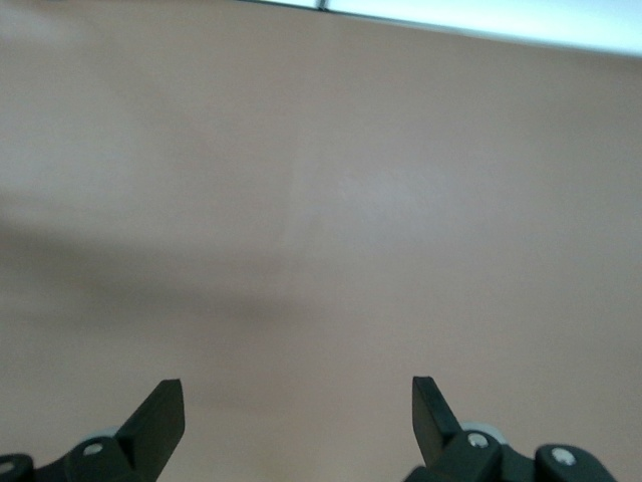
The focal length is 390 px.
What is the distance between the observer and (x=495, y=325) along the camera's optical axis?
0.654 m

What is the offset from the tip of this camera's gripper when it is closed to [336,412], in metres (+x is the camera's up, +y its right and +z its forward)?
(-0.231, 0.033, 0.500)

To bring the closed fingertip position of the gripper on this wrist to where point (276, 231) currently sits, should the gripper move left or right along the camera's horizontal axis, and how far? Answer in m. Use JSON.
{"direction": "left", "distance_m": 0.068}

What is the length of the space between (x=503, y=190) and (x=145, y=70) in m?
0.623

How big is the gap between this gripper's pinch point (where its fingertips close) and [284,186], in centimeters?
50.7

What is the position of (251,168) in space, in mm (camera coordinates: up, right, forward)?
(123, -120, 643)

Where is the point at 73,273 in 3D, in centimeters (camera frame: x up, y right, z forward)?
(-5.3, -42.5, 65.4)

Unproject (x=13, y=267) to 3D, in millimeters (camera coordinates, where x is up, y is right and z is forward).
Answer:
(-43, -527, 654)

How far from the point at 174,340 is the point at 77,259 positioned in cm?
21.3

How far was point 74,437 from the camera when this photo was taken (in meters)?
0.668

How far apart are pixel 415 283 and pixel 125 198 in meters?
0.507

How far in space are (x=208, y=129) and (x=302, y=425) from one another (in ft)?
1.724

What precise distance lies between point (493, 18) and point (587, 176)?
0.989ft

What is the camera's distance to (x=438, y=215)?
2.120 ft

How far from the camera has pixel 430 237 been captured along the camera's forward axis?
0.648m

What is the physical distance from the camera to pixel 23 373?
66.3 cm

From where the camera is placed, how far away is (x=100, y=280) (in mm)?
655

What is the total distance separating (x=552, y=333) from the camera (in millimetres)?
654

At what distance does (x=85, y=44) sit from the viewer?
2.076 feet

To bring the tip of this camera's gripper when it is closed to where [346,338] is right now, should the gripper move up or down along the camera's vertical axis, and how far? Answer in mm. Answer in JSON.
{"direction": "down", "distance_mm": 103}

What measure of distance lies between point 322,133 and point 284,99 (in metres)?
0.083

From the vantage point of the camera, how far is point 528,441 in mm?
663
